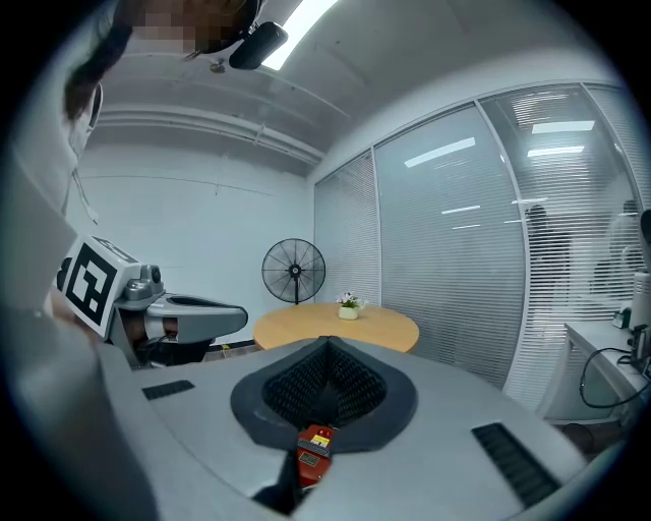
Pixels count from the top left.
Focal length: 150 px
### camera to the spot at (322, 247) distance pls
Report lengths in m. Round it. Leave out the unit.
2.02

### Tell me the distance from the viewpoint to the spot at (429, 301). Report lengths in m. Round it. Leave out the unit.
1.00

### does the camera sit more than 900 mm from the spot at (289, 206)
Yep

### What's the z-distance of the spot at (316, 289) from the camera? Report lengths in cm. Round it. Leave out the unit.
196

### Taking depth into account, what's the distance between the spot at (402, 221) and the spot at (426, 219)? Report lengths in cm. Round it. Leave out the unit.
21

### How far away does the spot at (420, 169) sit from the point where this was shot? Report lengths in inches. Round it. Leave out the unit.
41

